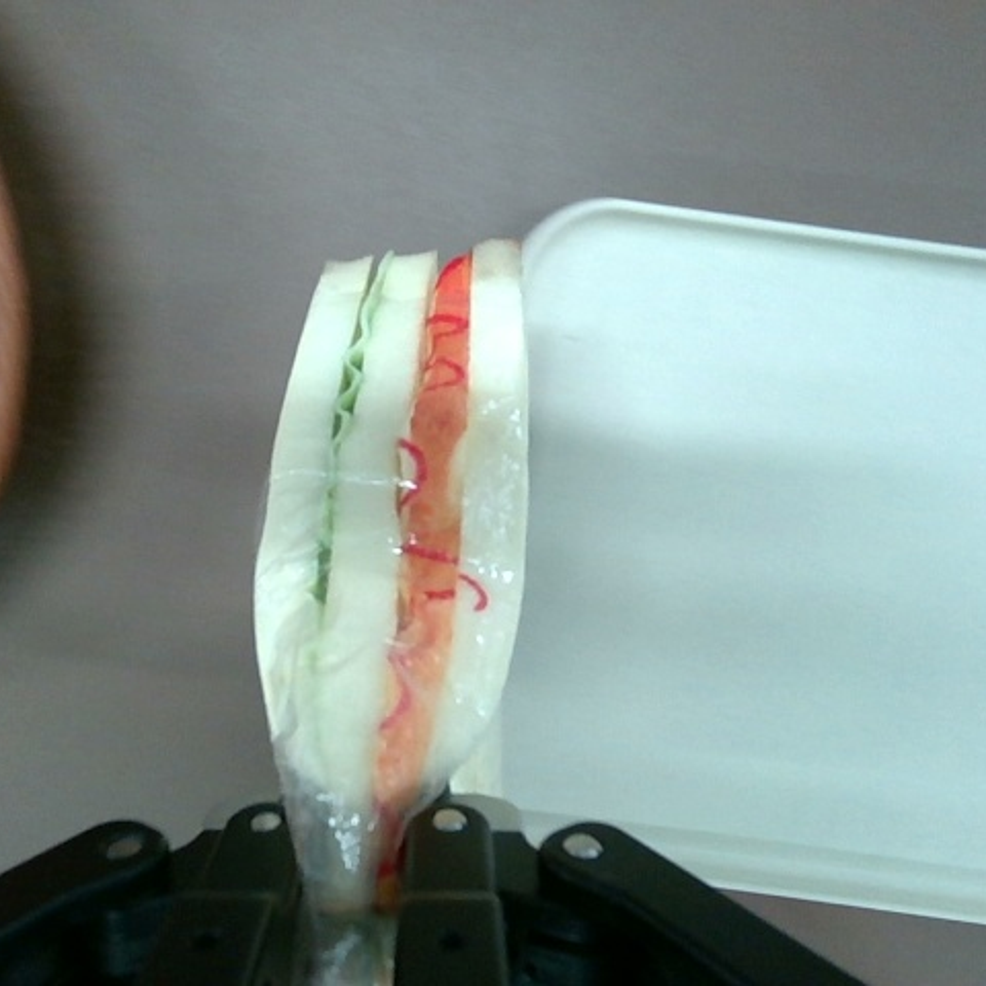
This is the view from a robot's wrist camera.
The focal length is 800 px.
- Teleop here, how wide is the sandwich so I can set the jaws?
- Roughly 4.7 cm.
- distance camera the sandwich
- Roughly 13.6 cm.
